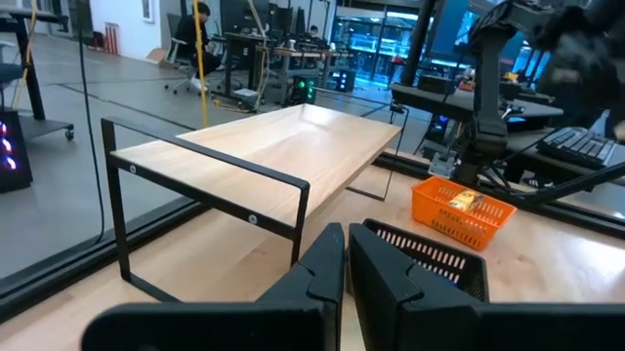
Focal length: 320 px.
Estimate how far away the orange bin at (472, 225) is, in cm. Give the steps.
Actual size ≈ 15.3 cm
Edge pixels: (412, 187), (498, 229)
Size in the image = √((498 - 412)² + (229 - 187)²) = 96 px
Distance = focal length · actual size / size in the image = 320 · 15.3 / 96 = 51.0 cm
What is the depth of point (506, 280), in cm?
45.8
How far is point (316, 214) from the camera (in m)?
0.27
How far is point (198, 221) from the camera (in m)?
0.48
